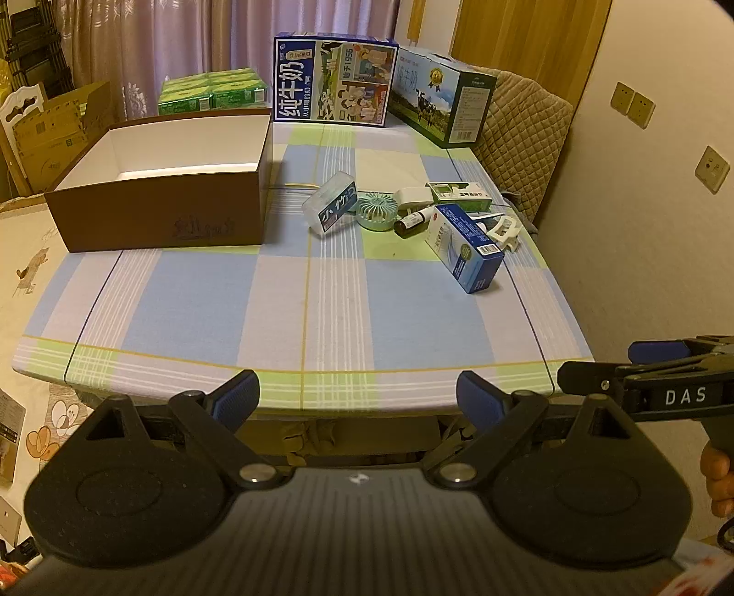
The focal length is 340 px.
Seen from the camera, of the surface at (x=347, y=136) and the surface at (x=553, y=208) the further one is the surface at (x=553, y=208).
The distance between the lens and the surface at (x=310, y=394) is 32.9cm.
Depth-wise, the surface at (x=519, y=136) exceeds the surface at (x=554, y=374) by 52.8cm.
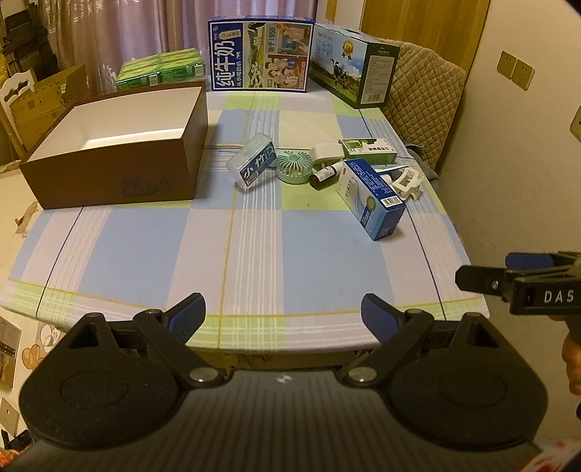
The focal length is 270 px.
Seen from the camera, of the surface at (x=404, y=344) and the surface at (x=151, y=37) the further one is the surface at (x=151, y=37).
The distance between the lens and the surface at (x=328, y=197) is 45.1cm.
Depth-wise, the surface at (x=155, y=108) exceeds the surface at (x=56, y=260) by 19.1cm.
